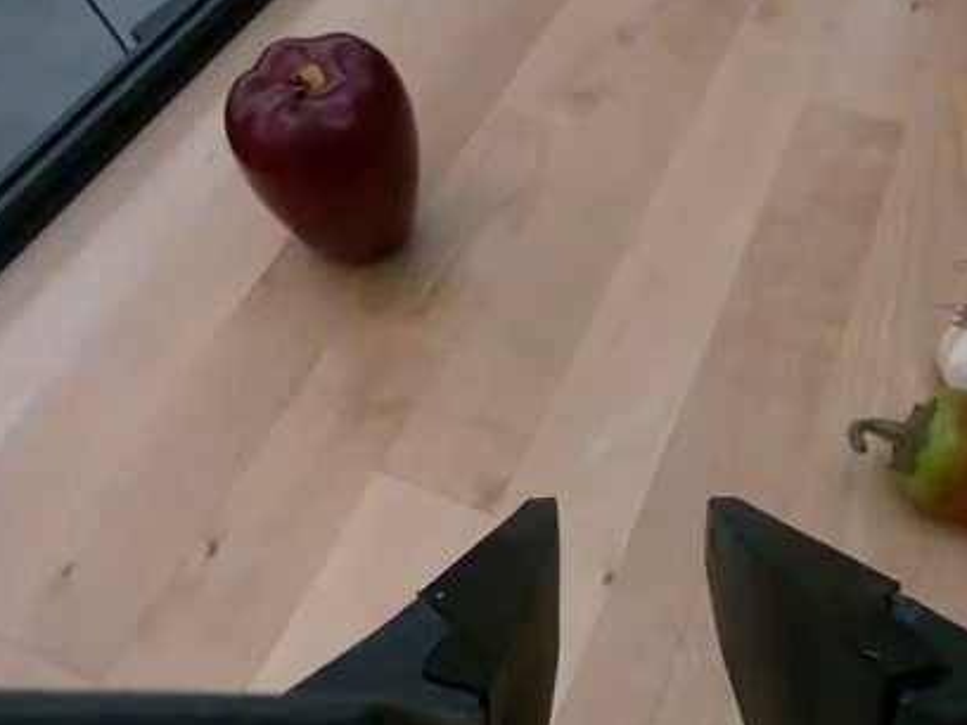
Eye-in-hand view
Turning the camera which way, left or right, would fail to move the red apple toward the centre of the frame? right
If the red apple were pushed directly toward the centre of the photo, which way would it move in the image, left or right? right
